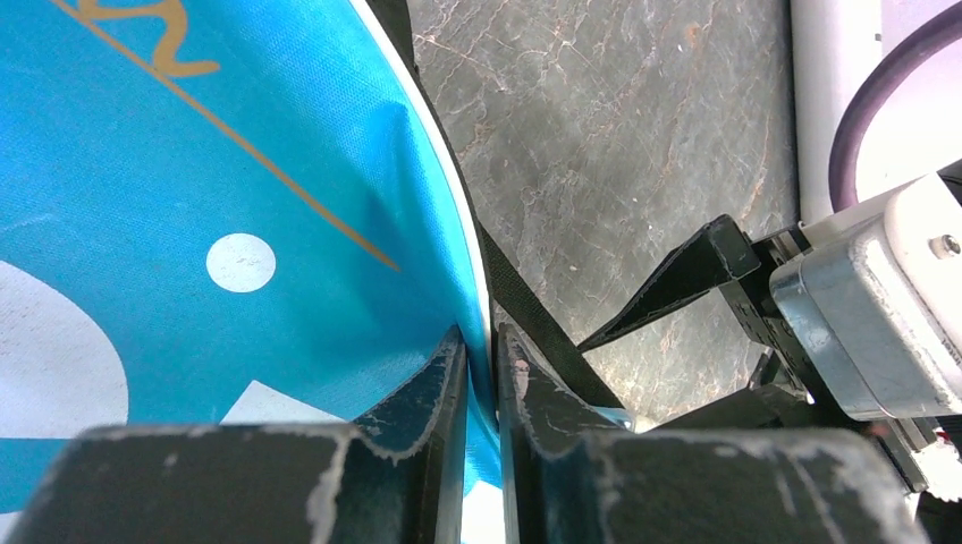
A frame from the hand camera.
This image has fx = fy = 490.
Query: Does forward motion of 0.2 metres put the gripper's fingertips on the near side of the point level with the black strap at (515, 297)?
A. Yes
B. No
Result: B
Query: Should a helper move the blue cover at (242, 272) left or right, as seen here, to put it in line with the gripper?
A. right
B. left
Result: A
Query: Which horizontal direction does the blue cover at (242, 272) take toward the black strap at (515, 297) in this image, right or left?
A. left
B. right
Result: B
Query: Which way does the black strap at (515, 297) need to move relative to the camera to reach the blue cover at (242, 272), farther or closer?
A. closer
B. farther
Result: A
